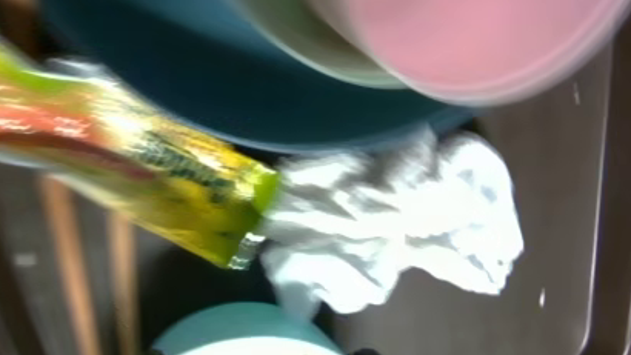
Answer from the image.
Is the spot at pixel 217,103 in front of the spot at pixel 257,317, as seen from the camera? yes
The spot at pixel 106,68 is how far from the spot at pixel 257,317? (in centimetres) 12.4
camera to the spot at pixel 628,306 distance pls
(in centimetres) 27.2
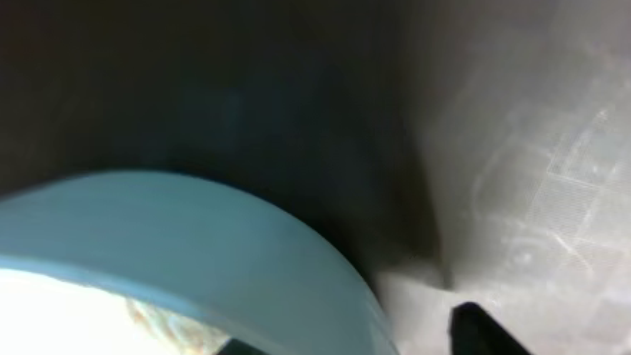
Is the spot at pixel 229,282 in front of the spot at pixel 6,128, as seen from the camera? yes
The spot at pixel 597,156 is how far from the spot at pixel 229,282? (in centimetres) 7.2
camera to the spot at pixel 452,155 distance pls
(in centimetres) 9.0
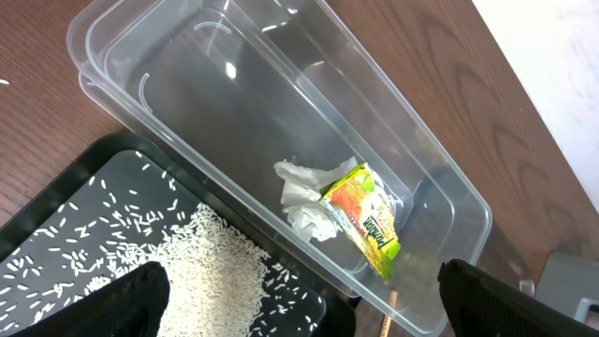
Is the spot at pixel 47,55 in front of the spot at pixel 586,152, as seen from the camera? yes
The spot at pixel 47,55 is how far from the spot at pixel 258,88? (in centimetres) 15.7
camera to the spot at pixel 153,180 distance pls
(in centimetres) 24.3
